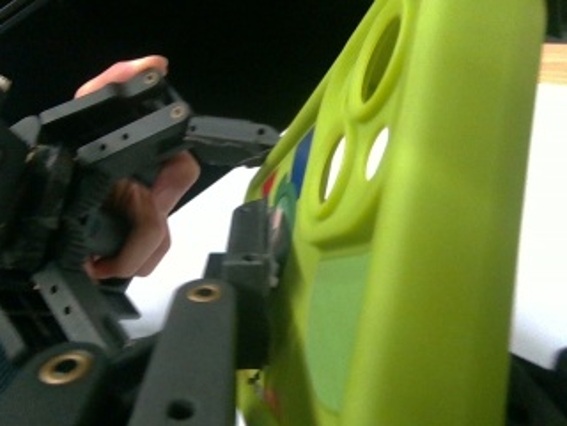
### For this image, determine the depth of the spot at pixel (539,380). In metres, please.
Approximately 0.066 metres.

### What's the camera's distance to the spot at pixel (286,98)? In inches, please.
Approximately 48.0 inches.

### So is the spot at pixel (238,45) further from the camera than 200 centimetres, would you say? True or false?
False.

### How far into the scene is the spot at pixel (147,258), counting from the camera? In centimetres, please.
Approximately 21.3 centimetres.

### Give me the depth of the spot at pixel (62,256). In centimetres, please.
Approximately 14.1 centimetres.

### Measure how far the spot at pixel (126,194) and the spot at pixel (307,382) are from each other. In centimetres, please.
Approximately 15.2 centimetres.

